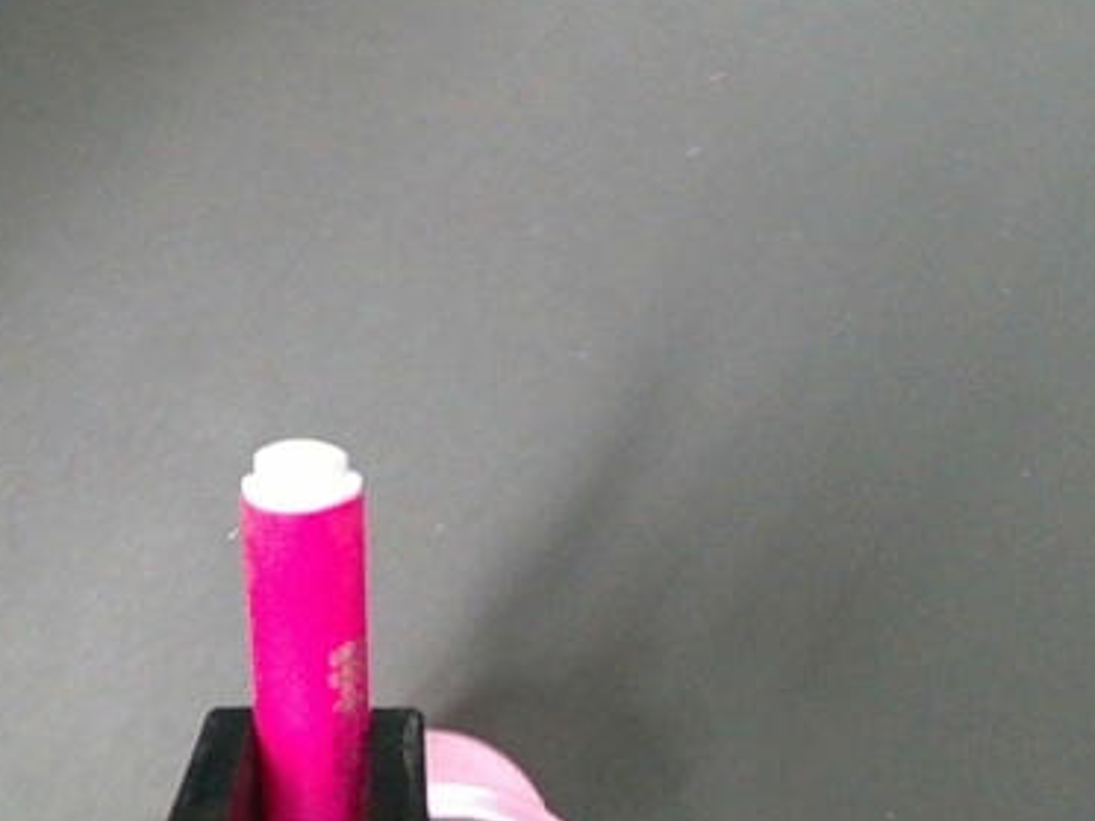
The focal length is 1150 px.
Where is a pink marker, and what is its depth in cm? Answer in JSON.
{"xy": [304, 513], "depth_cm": 14.3}
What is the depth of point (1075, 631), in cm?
36.1
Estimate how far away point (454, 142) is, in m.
0.39
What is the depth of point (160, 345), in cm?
37.7
